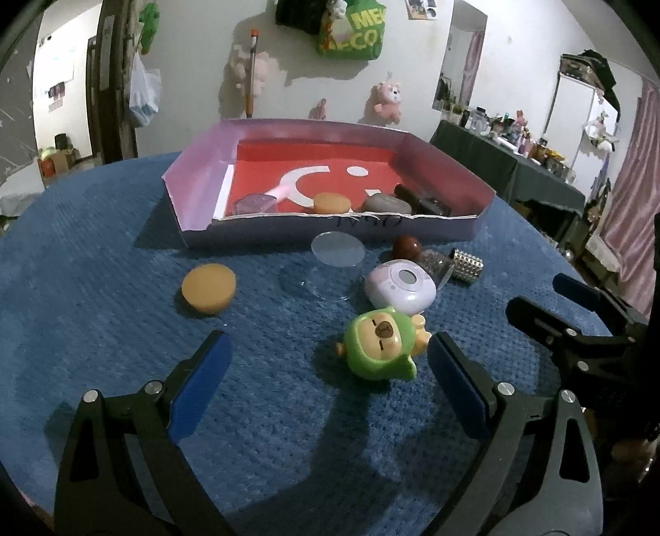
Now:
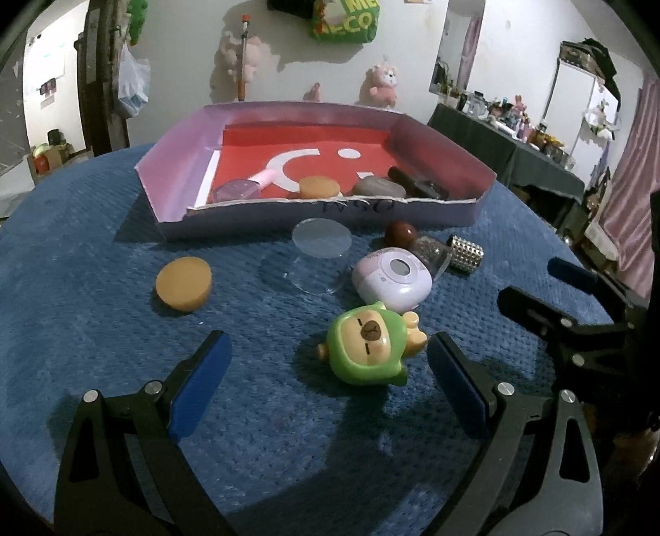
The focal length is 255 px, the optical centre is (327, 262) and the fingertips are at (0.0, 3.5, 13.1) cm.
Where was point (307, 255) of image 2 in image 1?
[324, 265]
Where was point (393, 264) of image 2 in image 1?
[401, 273]
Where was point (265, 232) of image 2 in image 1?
[282, 244]
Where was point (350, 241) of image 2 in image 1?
[363, 253]
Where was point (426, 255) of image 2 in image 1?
[431, 267]
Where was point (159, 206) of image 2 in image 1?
[181, 216]
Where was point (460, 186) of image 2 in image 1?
[461, 203]
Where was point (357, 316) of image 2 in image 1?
[371, 317]
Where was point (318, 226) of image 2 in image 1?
[334, 238]
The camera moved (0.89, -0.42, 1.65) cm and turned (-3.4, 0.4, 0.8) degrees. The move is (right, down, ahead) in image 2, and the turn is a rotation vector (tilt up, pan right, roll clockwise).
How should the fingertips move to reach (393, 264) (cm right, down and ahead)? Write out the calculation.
In image 1: (401, 273)
Lens distortion: small
Corrected for the turn = (401, 273) rotated by (3.4, -0.4, -0.8) degrees = (399, 257)
Shift in y = 257 - 264 = -7 px, too small to triangulate
Depth ~ 15.6 cm
Right of the camera = (x - centre x) * depth / focal length = (393 - 327) * 15.6 / 255 = 4.0 cm
Down from the camera = (y - centre y) * depth / focal length = (264 - 262) * 15.6 / 255 = 0.1 cm
Offset = (right, down, depth) - fingertips = (4.0, 0.1, 15.6) - (0.0, 3.5, 13.1) = (4.0, -3.4, 2.5) cm
Between the fingers? no
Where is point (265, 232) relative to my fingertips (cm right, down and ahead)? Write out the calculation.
In image 1: (282, 244)
Lens distortion: small
Corrected for the turn = (282, 244) rotated by (3.4, -0.4, -0.8) degrees = (280, 229)
Shift in x = 280 - 265 = 15 px
Pixels from centre = 280 - 327 = -47 px
Depth = (focal length * move right - pixels from centre * move ahead) / shift = (255 * 0.89 - (-47) * 1.65) / 15 = (226.95 - (-77.55)) / 15 = 304.5 / 15 = 20.3 cm
Right of the camera ~ -5.1 cm
Down from the camera ~ -2.5 cm
Offset = (right, down, depth) - fingertips = (-5.1, -2.5, 20.3) - (0.0, 3.5, 13.1) = (-5.1, -6.0, 7.2) cm
Between the fingers? no
